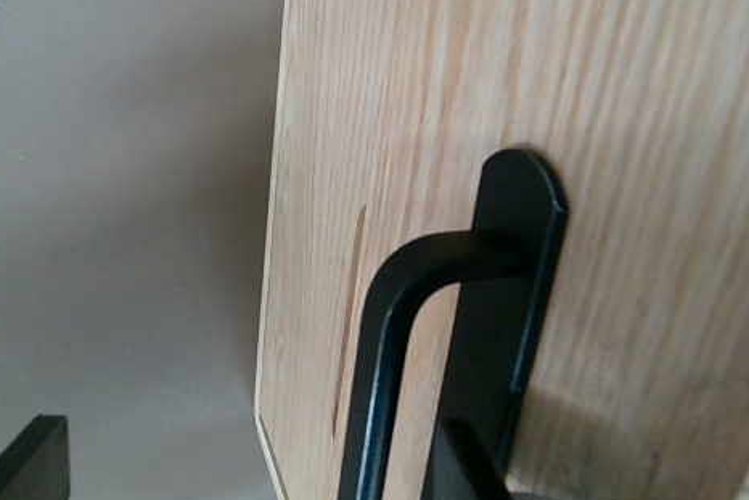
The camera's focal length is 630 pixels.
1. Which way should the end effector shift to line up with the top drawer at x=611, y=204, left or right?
The top drawer at x=611, y=204 lies to the gripper's right.
